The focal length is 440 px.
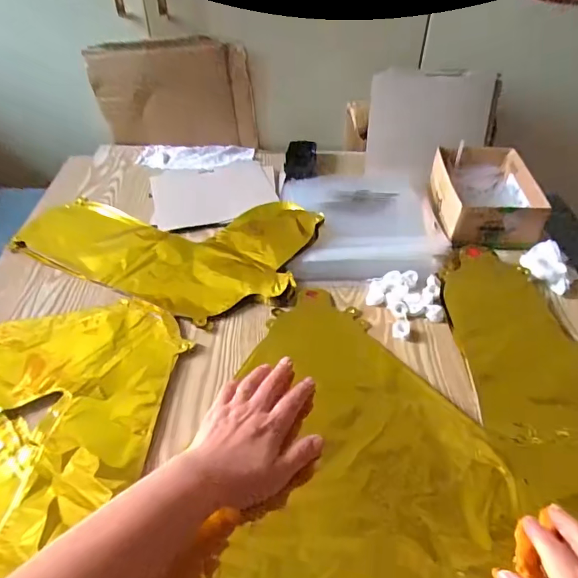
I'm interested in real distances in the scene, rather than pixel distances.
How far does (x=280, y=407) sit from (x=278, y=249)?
10.29 inches

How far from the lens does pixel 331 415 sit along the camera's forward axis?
45.5cm

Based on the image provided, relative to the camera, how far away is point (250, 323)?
539 millimetres

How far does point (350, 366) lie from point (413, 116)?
527mm

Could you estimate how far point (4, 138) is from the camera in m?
1.07

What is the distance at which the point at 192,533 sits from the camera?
33.8 cm

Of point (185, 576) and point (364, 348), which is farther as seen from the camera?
point (364, 348)

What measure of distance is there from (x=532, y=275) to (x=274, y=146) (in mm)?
546

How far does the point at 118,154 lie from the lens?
857 mm

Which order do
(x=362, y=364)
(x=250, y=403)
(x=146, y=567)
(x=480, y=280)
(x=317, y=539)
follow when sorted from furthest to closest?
(x=480, y=280) → (x=362, y=364) → (x=250, y=403) → (x=317, y=539) → (x=146, y=567)

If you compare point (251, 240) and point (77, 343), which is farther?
point (251, 240)

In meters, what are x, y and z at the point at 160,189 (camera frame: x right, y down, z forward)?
(-0.223, -0.172, 0.766)

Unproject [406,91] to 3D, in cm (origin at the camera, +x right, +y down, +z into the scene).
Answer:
(20.8, -35.0, 78.6)

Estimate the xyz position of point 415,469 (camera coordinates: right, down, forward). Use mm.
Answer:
(116, 166, 408)

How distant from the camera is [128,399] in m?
0.46

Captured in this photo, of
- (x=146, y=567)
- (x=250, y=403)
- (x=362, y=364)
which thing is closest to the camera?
(x=146, y=567)

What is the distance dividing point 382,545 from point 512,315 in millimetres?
332

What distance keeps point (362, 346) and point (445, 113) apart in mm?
518

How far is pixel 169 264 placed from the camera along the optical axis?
610 mm

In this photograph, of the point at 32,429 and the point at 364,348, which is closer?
the point at 32,429

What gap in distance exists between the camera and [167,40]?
79.7 centimetres

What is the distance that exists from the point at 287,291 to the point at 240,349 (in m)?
0.10

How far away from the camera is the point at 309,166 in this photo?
2.705 feet
